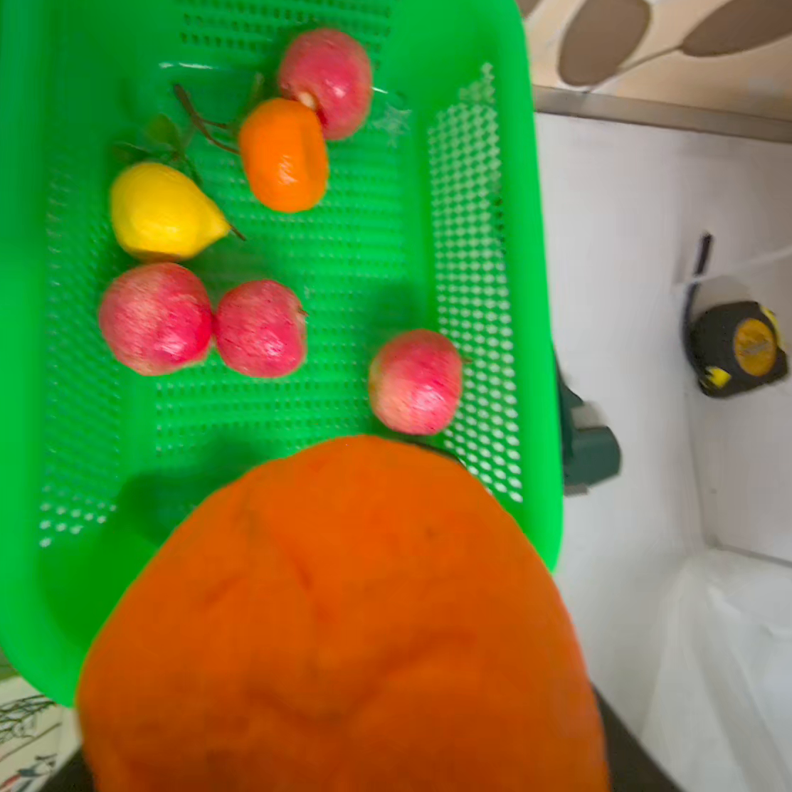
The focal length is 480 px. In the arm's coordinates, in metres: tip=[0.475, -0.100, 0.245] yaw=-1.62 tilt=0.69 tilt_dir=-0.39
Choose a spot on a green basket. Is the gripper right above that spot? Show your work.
Green basket: pixel (464, 237)
Spot straight below the gripper: (266, 518)
Gap right in the image ≈ 0.116 m
Gap up in the image ≈ 0.164 m
Image right, in the arm's axes = (cos(yaw), sin(yaw)) = (cos(-1.62), sin(-1.62)) = (-0.049, -0.999)
Image up, in the arm's axes = (-sin(yaw), cos(yaw)) = (0.999, -0.049)
Move = gap right * image right + gap up * image up = 0.116 * (-0.049, -0.999) + 0.164 * (0.999, -0.049) = (0.158, -0.124) m
Target = tip + move = (0.475, -0.100) + (0.158, -0.124) = (0.633, -0.224) m
Distance to move = sqrt(0.158^2 + (-0.124)^2) = 0.201 m
Lined up (within 0.02 m)? 0.201 >= 0.02, so no
